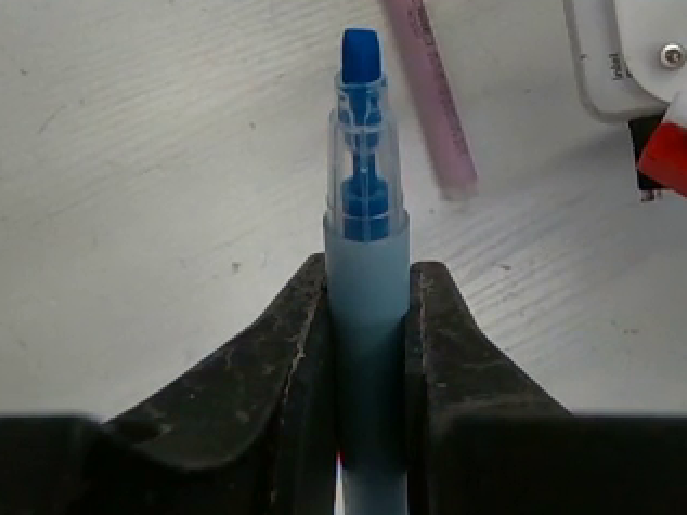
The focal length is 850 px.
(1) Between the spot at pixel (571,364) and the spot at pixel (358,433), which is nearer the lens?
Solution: The spot at pixel (358,433).
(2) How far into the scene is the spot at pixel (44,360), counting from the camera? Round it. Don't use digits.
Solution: Twenty-six centimetres.
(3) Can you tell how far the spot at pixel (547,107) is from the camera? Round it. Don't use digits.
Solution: Thirty centimetres.
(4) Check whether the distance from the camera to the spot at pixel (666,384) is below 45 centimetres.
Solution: Yes.
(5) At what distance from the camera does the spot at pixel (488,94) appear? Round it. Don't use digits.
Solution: Thirty centimetres.
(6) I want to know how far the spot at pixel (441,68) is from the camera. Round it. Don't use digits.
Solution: Twenty-nine centimetres.
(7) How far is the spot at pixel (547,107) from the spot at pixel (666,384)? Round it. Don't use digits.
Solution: Eleven centimetres.
